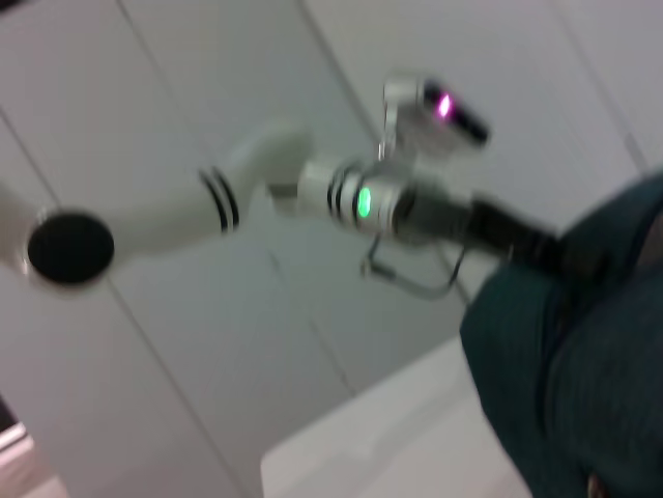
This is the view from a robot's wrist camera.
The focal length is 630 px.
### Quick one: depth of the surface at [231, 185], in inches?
20.8

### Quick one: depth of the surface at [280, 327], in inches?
61.2

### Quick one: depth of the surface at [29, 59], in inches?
59.8

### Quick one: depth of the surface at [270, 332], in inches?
61.2

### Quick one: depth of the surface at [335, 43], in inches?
55.7

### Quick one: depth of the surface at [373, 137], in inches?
60.3

